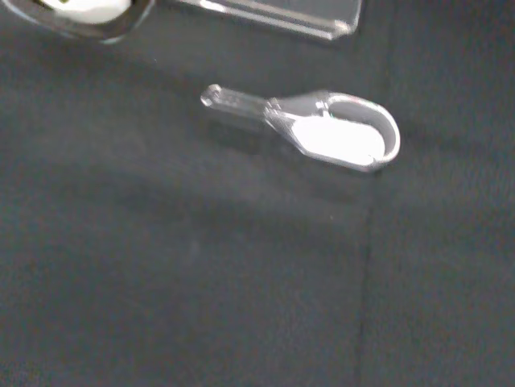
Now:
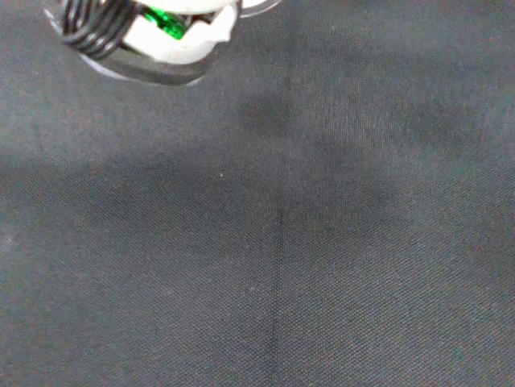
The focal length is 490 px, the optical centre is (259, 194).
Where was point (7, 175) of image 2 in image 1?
[193, 197]
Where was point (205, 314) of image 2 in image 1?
[322, 310]
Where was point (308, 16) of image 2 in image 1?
[397, 97]
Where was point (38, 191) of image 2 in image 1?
[213, 211]
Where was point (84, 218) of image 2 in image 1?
[245, 235]
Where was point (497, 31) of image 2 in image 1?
out of view
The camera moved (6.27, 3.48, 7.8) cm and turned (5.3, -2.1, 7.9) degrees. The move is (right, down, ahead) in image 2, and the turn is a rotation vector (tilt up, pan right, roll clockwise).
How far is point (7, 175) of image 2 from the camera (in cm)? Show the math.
In image 1: (193, 197)
Lens distortion: small
Corrected for the turn = (193, 197) rotated by (-5.3, 2.1, -7.9) degrees = (215, 250)
Parallax in x = 215 - 7 = 208 px
Pixels from centre = 215 - 259 = -44 px
Depth = (focal length * move right - pixels from centre * move ahead) / parallax = (490 * 6.27 - (-44) * 7.8) / 208 = (3072.3 - (-343.2)) / 208 = 3415.5 / 208 = 16.4 cm
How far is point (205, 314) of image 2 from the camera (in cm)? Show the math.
In image 1: (322, 310)
Lens distortion: small
Corrected for the turn = (322, 310) rotated by (-5.3, 2.1, -7.9) degrees = (361, 348)
Parallax in x = 361 - 205 = 156 px
Pixels from centre = 361 - 259 = 102 px
Depth = (focal length * move right - pixels from centre * move ahead) / parallax = (490 * 6.27 - 102 * 7.8) / 156 = (3072.3 - 795.6) / 156 = 2276.7 / 156 = 14.6 cm
